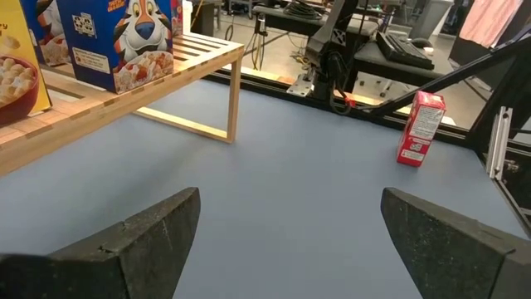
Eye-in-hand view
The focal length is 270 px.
<question>How far away along the pointing direction is the blue cereal box at pixel 117,29 from the gripper fingertips? Roughly is fine. Reply in plain English.</question>
<answer>Counting only the direction the gripper points, the blue cereal box at pixel 117,29 is ahead of the jaw tips by 0.11 m.</answer>
<question>Right or left: which way to slide the gripper toward the blue cereal box at pixel 117,29? Reply in plain English.</question>
<answer>Measured against the claw, the blue cereal box at pixel 117,29 lies left.</answer>
<question>How much left-right adjustment before the fingers are lined up with the yellow box at pixel 25,100? Roughly is fine. Reply in plain English.</question>
<answer>Taken left-right from the claw, the yellow box at pixel 25,100 is located 0.15 m left.</answer>
<question>Which way, and how far, should the hand shift sideways to be centered on the red box at pixel 428,108? Roughly is fine. Reply in plain English.</question>
<answer>With respect to the gripper tips, the lateral displacement of the red box at pixel 428,108 is 0.26 m right.</answer>
<question>What up/down adjustment of the end effector, in its own frame, centers it on the blue cereal box at pixel 117,29? Roughly is fine. Reply in plain English.</question>
<answer>The TCP, moving up or down in the tool frame to center on the blue cereal box at pixel 117,29, needs to go 0.07 m up.</answer>
<question>Compute the up-down displacement of the yellow box at pixel 25,100 from the gripper's pointing axis in the gripper's own frame. Roughly is fine. Reply in plain English.</question>
<answer>To bring the jaws onto the yellow box at pixel 25,100 vertically in the wrist view, the gripper should travel 0.03 m up.</answer>
<question>After going 0.25 m forward, am I still short of the red box at pixel 428,108? Return a boolean.</question>
<answer>true</answer>
<question>How far back from the lens is the yellow box at pixel 25,100? Roughly is fine. Reply in plain English.</question>
<answer>The distance from the camera to the yellow box at pixel 25,100 is 0.16 m.</answer>
